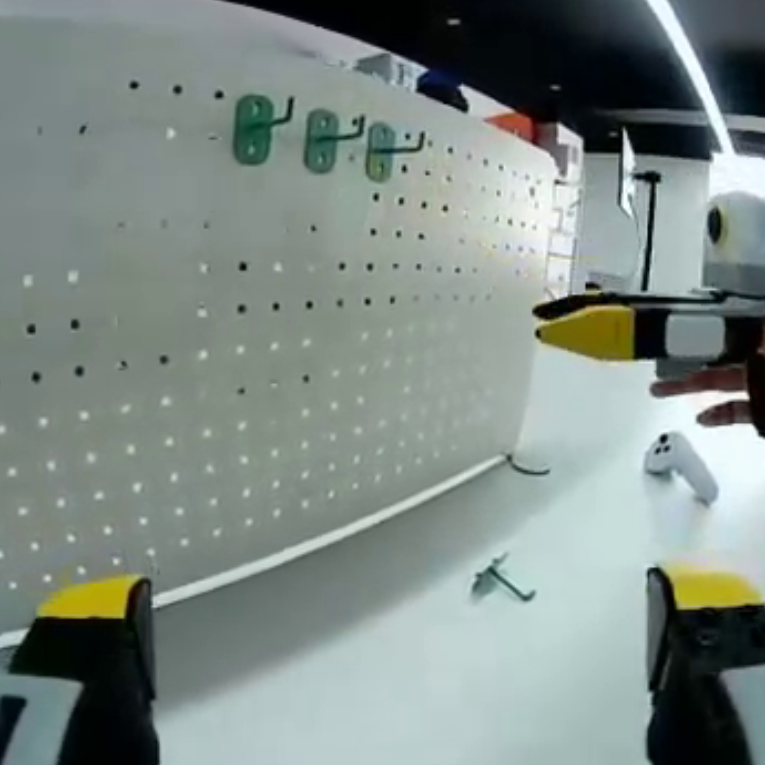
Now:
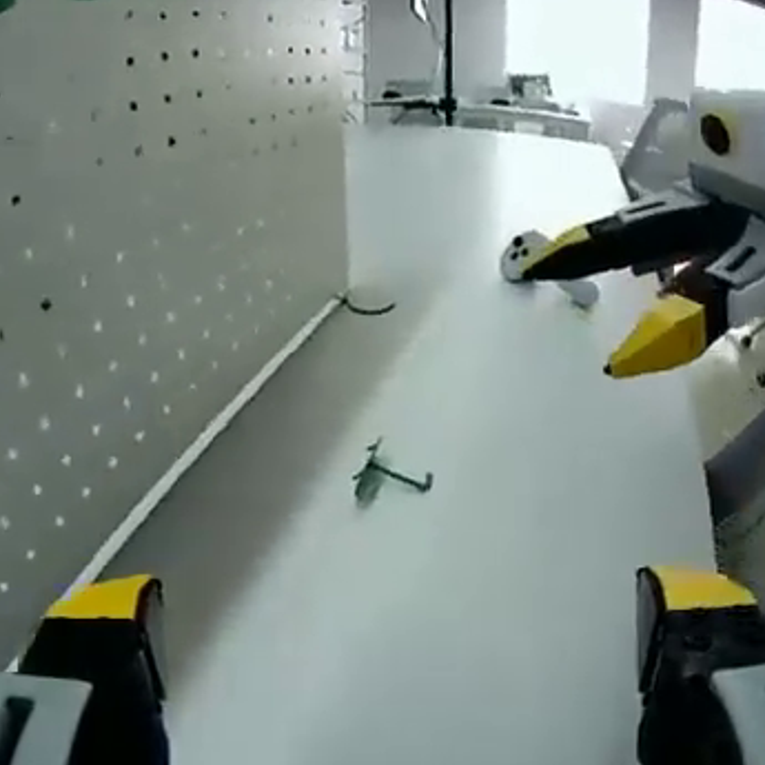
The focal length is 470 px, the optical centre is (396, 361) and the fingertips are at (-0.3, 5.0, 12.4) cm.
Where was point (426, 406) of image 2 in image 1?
[552, 543]
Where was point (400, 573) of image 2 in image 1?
[484, 649]
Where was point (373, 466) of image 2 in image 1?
[493, 572]
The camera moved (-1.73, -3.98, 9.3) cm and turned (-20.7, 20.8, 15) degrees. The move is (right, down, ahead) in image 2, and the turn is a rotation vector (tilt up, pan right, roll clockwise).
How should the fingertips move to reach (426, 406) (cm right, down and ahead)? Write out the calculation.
In image 1: (552, 543)
Lens distortion: too large to triangulate
Estimated depth ≈ 35.3 cm
Right of the camera = (x − centre x) × depth / focal length = (426 − 396) × 35.3 / 470 = 2.3 cm
Down from the camera = (y − centre y) × depth / focal length = (406 − 361) × 35.3 / 470 = 3.4 cm
Offset = (right, down, depth) − fingertips = (2.3, 3.4, 35.3) − (-0.3, 5.0, 12.4) = (2.6, -1.6, 22.9) cm
Would the fingertips close on that exact spot? no
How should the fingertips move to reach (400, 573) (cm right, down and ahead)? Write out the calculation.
In image 1: (484, 649)
Lens distortion: too large to triangulate
Estimated depth ≈ 23.9 cm
Right of the camera ≈ 0.2 cm
Down from the camera ≈ 11.6 cm
Offset = (right, down, depth) − fingertips = (0.2, 11.6, 23.9) − (-0.3, 5.0, 12.4) = (0.5, 6.6, 11.5) cm
Would the fingertips close on that exact spot? no
